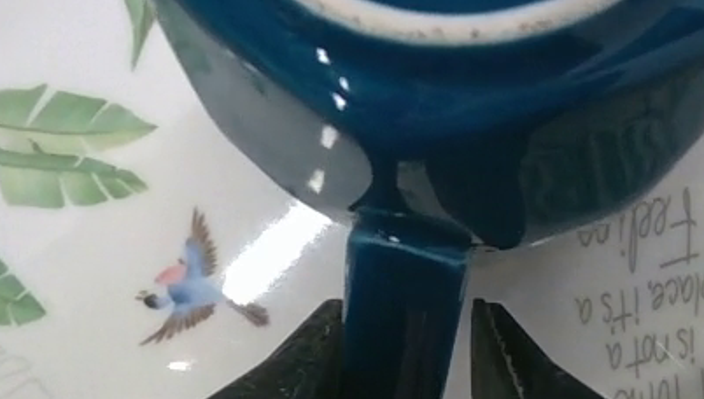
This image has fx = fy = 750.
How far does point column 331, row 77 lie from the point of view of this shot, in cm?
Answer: around 7.9 cm
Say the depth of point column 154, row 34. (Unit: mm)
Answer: around 185 mm
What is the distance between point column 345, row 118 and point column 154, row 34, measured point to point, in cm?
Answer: around 11.9 cm
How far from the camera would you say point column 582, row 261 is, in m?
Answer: around 0.165 m
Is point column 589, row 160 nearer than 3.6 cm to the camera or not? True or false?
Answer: false
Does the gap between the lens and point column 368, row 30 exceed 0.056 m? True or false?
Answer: true
